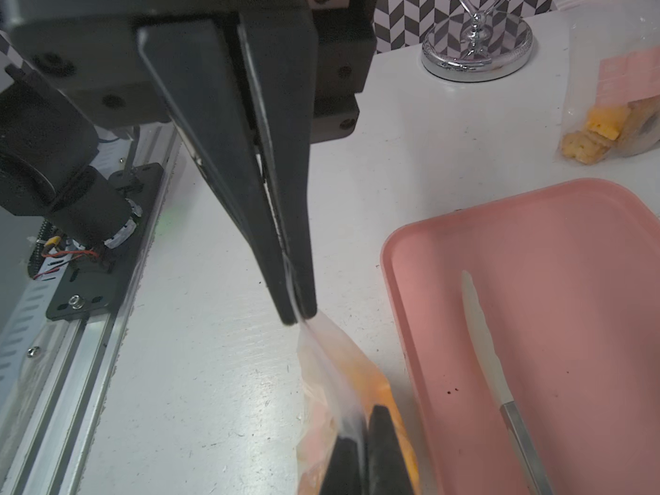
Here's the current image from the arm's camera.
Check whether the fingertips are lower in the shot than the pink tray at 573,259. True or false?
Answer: true
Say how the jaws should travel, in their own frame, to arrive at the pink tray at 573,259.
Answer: right by 0.178 metres; down by 0.034 metres; forward by 0.159 metres
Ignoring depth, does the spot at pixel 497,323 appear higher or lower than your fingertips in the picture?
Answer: higher
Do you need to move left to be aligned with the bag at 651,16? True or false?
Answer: false
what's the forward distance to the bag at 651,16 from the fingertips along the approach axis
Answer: 0.266 metres
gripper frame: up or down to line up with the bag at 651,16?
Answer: up
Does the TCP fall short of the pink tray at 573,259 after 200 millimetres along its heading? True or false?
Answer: false
